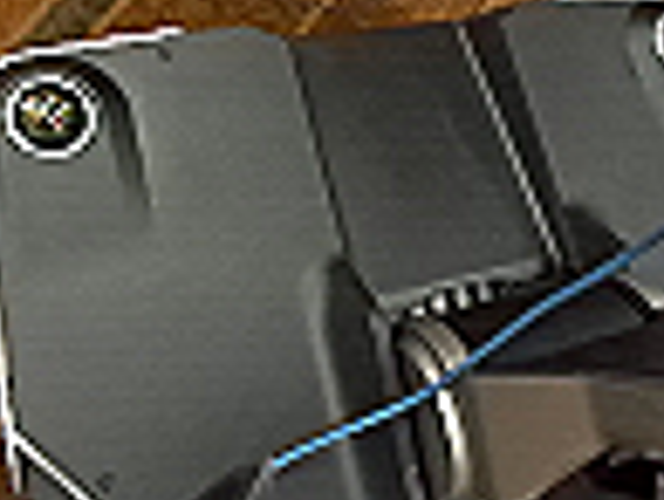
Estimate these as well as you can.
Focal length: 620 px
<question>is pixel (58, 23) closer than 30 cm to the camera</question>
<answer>Nope</answer>
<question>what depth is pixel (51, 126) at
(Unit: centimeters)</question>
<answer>Somewhere near 40.9 cm.</answer>
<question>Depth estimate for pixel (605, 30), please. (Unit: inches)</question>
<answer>Close to 20.7 in.</answer>
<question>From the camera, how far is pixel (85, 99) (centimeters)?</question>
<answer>Somewhere near 41.5 cm.</answer>
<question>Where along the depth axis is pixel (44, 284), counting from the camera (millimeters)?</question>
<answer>It's roughly 404 mm from the lens.</answer>
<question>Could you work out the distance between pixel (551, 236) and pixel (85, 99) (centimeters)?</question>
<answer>About 36.9 cm, straight-line.</answer>
